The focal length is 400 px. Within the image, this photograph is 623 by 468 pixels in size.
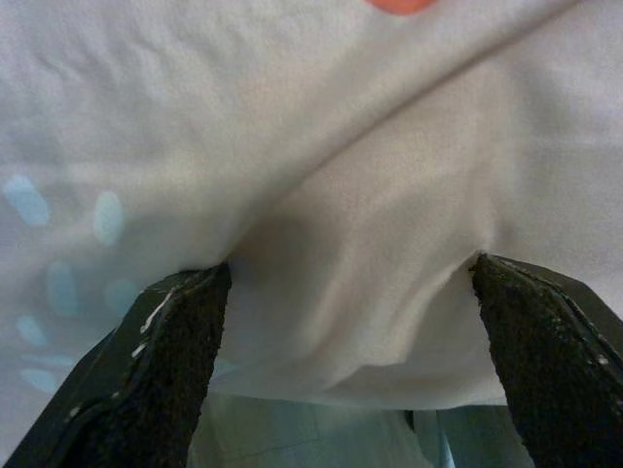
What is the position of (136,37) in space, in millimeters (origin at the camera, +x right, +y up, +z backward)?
(-39, 41, -81)

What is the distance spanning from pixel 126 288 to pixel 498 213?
3.76 inches

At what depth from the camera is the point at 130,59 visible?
82 mm

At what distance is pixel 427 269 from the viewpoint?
0.102 meters

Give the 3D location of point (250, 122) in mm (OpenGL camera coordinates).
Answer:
(-15, 23, -81)

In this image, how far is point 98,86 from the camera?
0.085 m

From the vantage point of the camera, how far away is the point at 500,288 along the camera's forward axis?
0.090 metres

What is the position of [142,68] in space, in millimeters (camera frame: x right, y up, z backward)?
(-39, 36, -83)

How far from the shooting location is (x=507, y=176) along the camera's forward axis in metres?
0.094

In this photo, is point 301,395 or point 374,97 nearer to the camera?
point 374,97

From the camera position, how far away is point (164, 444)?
2.65 inches

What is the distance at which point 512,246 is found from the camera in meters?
0.100

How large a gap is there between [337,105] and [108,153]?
5.3cm

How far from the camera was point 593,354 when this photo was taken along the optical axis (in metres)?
0.063

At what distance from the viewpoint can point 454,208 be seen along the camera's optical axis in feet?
0.315

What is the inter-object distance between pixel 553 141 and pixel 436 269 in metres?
0.040

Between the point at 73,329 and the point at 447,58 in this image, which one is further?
the point at 73,329

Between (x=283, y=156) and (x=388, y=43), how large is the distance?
0.030 m

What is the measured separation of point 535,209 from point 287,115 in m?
0.064

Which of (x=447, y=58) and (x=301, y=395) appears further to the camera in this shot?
(x=301, y=395)
